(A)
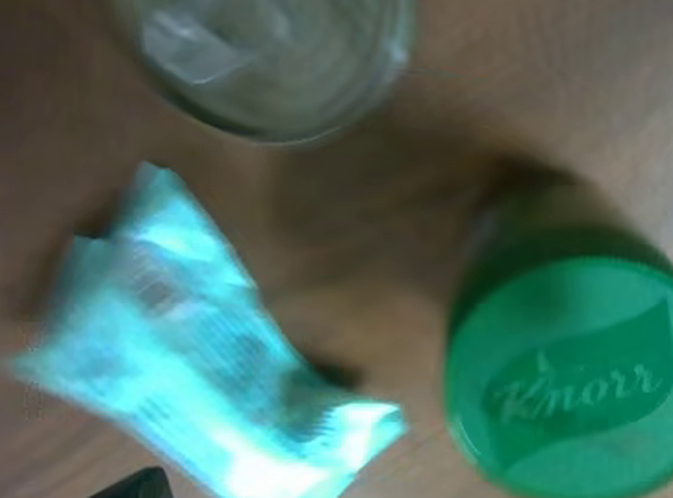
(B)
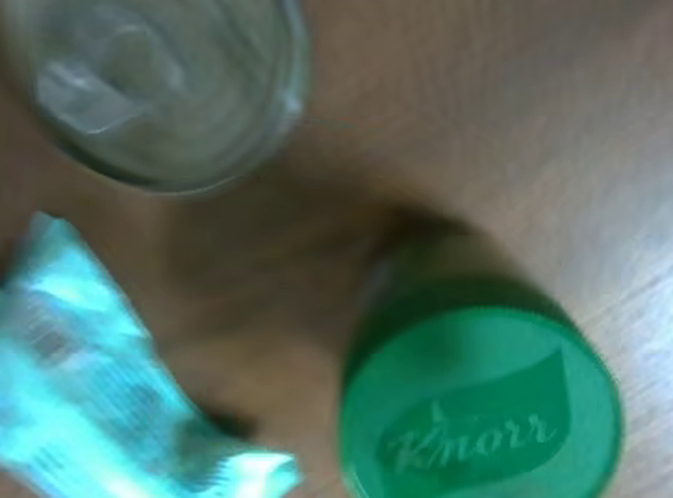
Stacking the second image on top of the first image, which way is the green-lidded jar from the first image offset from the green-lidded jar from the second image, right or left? Right.
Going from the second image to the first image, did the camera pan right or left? Left.
